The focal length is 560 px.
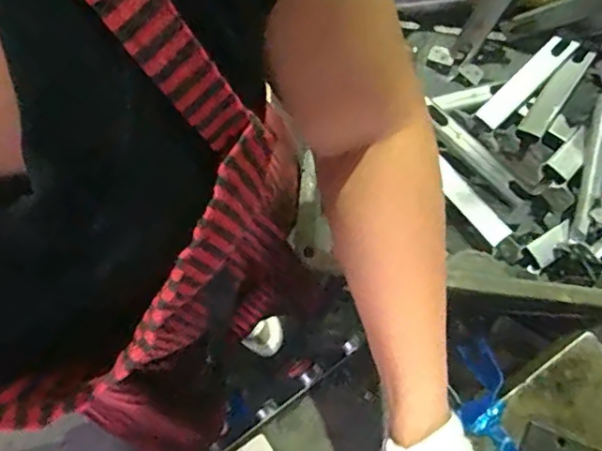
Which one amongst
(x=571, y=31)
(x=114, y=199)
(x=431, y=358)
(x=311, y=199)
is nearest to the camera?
(x=114, y=199)

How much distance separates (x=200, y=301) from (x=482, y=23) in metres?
0.466

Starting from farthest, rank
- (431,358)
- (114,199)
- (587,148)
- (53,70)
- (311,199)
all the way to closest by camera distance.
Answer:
(587,148) → (311,199) → (431,358) → (114,199) → (53,70)

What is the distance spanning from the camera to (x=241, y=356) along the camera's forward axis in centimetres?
128.4

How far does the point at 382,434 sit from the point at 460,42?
45.8cm

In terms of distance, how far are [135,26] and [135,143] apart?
44 millimetres

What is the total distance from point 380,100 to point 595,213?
390mm

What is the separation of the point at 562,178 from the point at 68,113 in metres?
0.548

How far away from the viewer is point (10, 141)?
0.579 feet

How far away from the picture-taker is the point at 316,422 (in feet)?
1.756

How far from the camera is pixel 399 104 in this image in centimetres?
30.7

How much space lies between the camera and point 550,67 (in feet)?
2.265

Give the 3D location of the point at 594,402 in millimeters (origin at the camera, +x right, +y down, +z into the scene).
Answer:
(236, 143, 446)

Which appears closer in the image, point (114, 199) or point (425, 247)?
point (114, 199)

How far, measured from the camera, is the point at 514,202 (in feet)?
2.071

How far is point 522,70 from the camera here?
26.93 inches

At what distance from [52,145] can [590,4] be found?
0.648 m

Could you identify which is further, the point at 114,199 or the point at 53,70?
the point at 114,199

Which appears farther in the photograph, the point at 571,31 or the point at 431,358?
the point at 571,31

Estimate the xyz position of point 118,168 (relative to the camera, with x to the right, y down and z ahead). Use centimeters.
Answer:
(-6.7, -2.0, 20.8)

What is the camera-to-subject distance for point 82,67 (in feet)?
0.583

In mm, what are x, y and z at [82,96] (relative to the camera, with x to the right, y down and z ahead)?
(-70, -41, 184)

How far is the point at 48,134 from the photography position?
0.185 m
